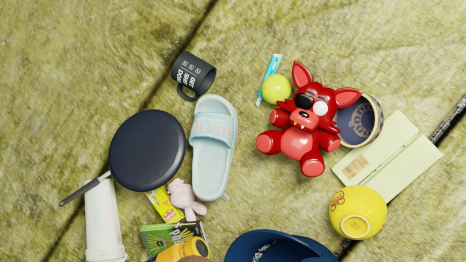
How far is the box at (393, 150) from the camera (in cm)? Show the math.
Edges: (345, 185), (413, 124)
Physical span ≈ 19.1 cm
Span in the image = √((413 − 345)² + (185 − 124)²) = 91 px
Focal length ≈ 530 px
Depth = focal length × physical span ÷ span in the image = 530 × 19.1 ÷ 91 = 111.2 cm
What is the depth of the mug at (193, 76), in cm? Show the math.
Edges: (172, 66), (209, 88)
Physical span ≈ 9.8 cm
Span in the image = √((209 − 172)² + (88 − 66)²) = 43 px
Depth = focal length × physical span ÷ span in the image = 530 × 9.8 ÷ 43 = 120.8 cm
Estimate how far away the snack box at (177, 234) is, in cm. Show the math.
Edges: (143, 242), (202, 226)
Physical span ≈ 14.6 cm
Span in the image = √((202 − 143)² + (242 − 226)²) = 61 px
Depth = focal length × physical span ÷ span in the image = 530 × 14.6 ÷ 61 = 126.9 cm
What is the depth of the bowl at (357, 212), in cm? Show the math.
Edges: (328, 212), (387, 212)
Physical span ≈ 12.0 cm
Span in the image = 387 − 328 = 59 px
Depth = focal length × physical span ÷ span in the image = 530 × 12.0 ÷ 59 = 107.8 cm
